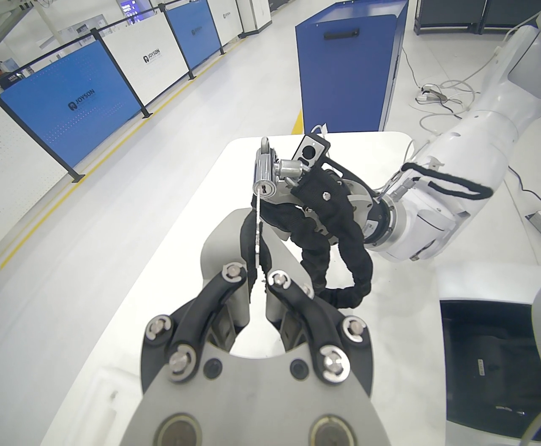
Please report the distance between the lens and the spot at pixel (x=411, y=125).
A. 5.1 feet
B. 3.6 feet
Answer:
A.
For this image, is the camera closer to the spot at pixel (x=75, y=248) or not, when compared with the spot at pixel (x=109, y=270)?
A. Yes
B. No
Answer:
B.
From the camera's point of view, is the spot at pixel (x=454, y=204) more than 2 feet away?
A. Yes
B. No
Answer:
B.
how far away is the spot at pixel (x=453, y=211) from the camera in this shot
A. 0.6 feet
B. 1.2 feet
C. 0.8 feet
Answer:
C.
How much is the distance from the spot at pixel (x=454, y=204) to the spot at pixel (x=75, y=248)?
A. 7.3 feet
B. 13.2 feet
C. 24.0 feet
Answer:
A.
